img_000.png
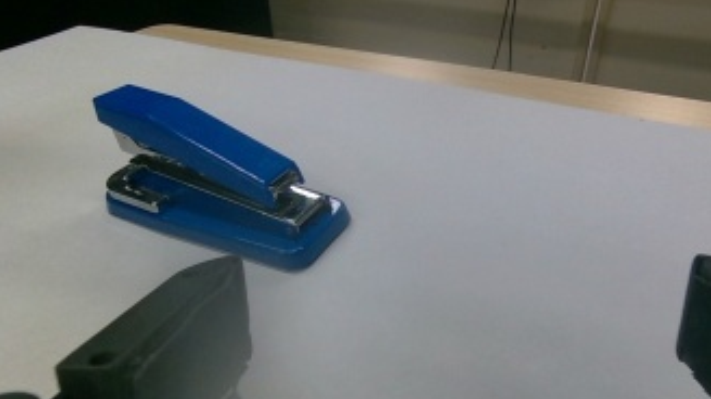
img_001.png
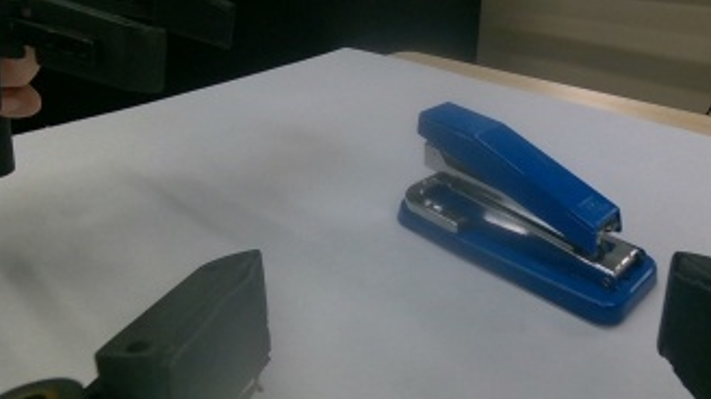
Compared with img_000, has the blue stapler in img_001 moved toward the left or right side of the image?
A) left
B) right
B) right

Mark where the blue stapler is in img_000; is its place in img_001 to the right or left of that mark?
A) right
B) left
A) right

